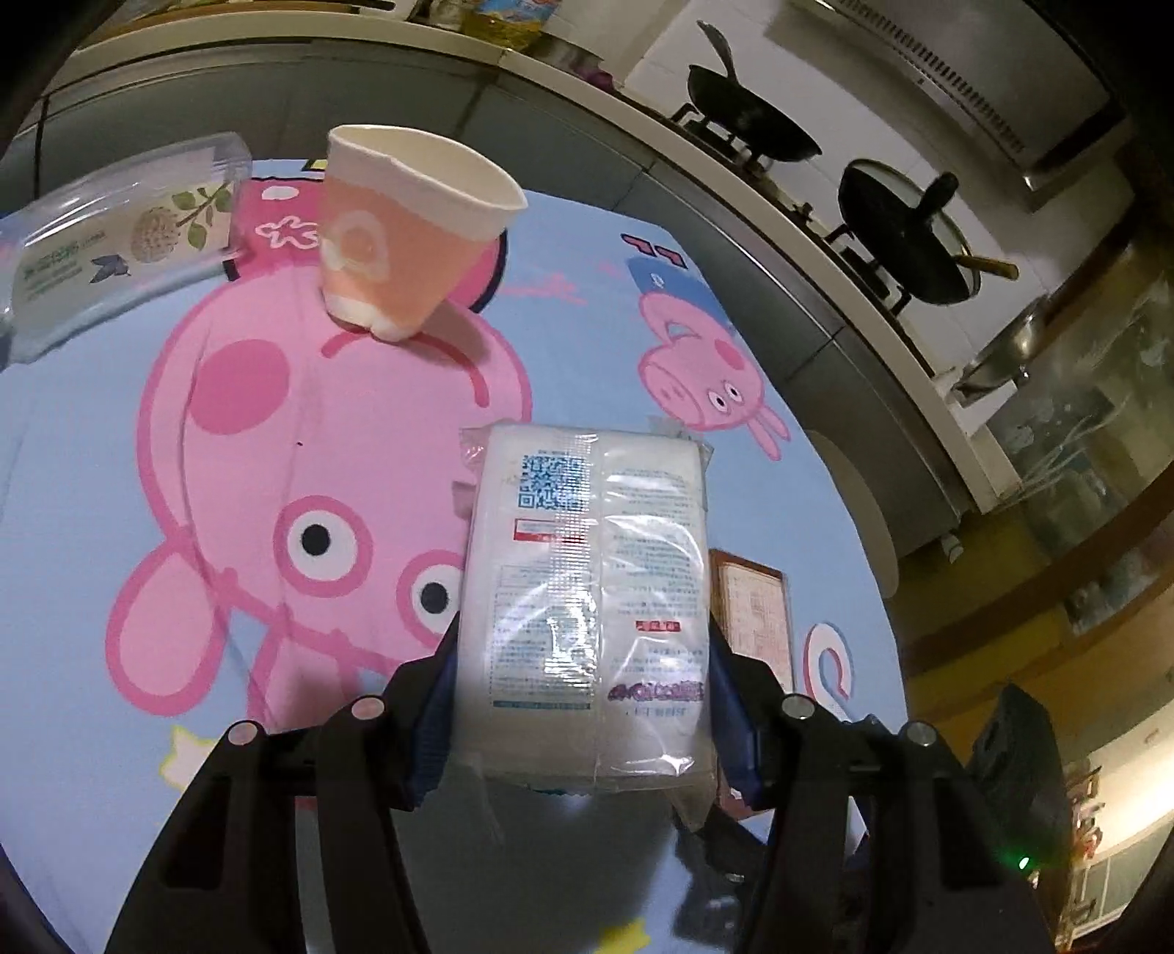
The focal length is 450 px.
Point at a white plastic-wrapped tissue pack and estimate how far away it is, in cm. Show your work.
Pixel: (588, 610)
Endpoints: (460, 603), (709, 617)
Span in pixels = √((709 − 460)² + (617 − 603)²) = 249 px
True span ≈ 6.3 cm
Distance = focal length × true span / span in pixels = 450 × 6.3 / 249 = 11.4 cm
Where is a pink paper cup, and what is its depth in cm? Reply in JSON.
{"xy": [404, 235], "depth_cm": 13.5}
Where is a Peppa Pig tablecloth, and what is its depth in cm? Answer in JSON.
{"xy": [221, 478], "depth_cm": 11.8}
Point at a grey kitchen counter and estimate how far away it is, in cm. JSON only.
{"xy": [734, 191], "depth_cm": 49.0}
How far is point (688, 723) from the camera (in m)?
0.095
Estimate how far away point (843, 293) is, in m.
0.487
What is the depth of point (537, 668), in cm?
10.0
